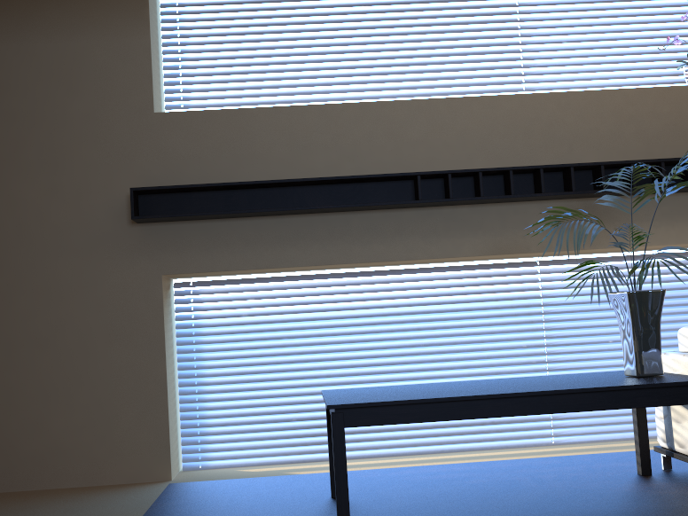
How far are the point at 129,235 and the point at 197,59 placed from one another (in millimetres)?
1465

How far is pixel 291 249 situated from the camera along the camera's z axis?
5.45 m

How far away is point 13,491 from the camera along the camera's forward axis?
5.20 metres

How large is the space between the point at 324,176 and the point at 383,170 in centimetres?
41

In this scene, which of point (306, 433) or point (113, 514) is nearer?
point (113, 514)

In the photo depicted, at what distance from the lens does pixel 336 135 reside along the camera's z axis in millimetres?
5542

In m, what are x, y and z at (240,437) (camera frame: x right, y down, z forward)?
(-0.75, 1.30, 5.67)

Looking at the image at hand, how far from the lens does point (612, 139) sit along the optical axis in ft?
18.6

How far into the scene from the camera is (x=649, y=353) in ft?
13.7

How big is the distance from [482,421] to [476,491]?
4.63 feet

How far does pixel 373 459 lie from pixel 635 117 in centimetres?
308

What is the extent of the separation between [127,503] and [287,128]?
269 centimetres

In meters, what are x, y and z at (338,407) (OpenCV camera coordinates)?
(-0.03, 0.71, 3.70)

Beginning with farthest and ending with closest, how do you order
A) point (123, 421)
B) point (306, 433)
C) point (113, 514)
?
1. point (306, 433)
2. point (123, 421)
3. point (113, 514)

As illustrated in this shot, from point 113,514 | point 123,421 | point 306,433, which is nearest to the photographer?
point 113,514

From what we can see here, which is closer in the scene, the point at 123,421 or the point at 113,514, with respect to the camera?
the point at 113,514

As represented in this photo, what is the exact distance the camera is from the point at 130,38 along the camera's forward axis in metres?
5.52

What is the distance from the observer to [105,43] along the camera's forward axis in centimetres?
550

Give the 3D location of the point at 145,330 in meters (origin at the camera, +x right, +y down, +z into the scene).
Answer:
(-1.36, 0.49, 5.34)

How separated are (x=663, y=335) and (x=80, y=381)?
4.24 meters

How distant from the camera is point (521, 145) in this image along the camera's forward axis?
18.4ft

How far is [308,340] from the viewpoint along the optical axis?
5767 mm
